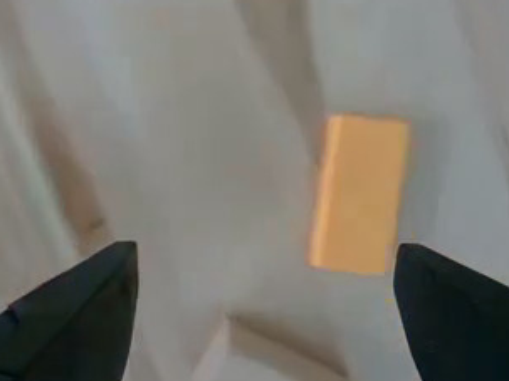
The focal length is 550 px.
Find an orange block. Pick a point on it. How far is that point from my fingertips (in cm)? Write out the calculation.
Where the fingertips would meet: at (278, 271), depth ≈ 11.0 cm
Orange block: at (367, 140), depth ≈ 20.3 cm
Forward = object depth − fingertip depth = 20.3 − 11.0 = 9.3 cm
Right of the fingertips ≈ 4.2 cm
Down from the fingertips ≈ -3.3 cm
Distance = √(forward² + right² + down²) = √(9.3² + 4.2² + (-3.3)²) = 10.7 cm
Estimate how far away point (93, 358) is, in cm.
8.0
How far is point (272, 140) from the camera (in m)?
0.215
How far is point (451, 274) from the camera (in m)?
0.089
